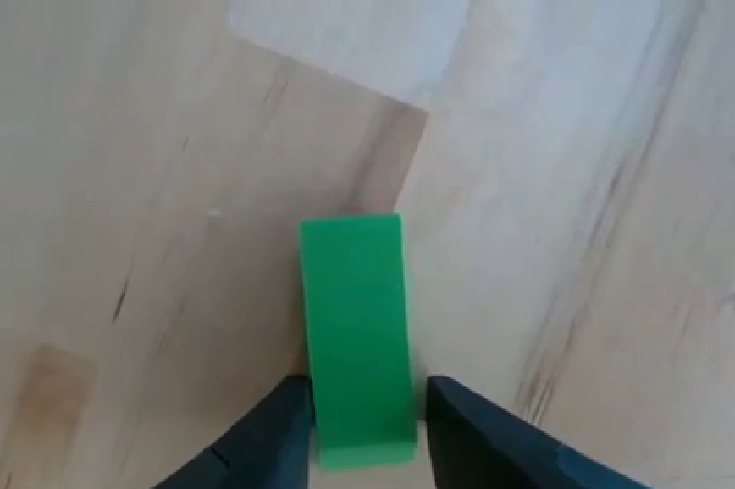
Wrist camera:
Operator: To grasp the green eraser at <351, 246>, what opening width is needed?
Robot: 0.015 m
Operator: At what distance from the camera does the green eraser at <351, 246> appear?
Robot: 0.084 m
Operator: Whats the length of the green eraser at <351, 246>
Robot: 0.039 m
